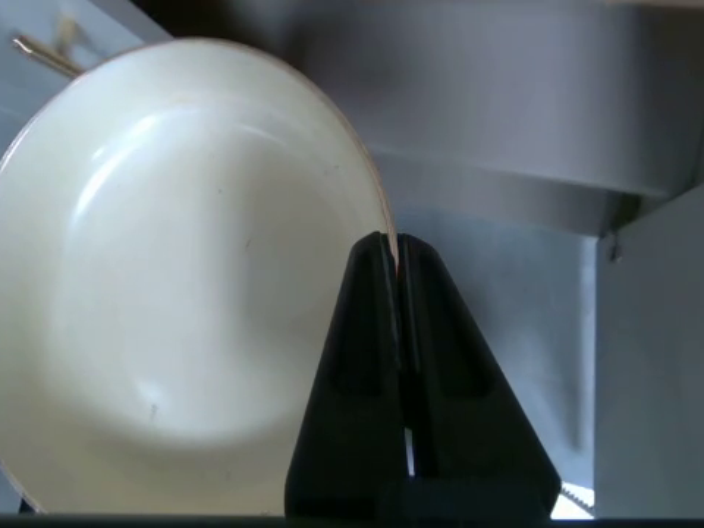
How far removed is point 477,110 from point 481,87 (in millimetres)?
25

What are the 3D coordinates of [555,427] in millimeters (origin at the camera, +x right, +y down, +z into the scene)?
(358, 288, 838)

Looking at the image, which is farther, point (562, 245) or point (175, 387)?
point (562, 245)

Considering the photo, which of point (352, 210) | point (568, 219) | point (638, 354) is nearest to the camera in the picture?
point (352, 210)

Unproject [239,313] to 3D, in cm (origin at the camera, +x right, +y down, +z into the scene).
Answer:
(-4.1, 1.8, 17.8)

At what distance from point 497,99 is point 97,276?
0.428 metres

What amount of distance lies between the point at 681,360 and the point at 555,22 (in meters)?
0.341

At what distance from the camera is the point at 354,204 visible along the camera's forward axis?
0.158 metres

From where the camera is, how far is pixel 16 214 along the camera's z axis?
17.6 centimetres

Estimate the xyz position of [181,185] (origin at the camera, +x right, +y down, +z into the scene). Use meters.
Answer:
(-0.064, -0.030, 0.182)

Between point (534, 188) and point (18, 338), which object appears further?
point (534, 188)

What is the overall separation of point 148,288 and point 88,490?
72mm

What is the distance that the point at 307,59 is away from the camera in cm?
55.6

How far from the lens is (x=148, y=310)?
0.184 metres

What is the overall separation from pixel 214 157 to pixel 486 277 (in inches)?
29.37

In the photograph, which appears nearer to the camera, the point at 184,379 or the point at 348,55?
the point at 184,379

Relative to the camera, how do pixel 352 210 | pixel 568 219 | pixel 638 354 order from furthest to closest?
pixel 568 219
pixel 638 354
pixel 352 210

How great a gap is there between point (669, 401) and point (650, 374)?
0.182 feet

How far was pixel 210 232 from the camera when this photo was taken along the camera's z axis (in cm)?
18.0

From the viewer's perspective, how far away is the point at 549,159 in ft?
1.545

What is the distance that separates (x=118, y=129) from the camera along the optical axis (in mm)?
180

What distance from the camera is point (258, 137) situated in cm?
17.2

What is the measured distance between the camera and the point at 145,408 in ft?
0.599
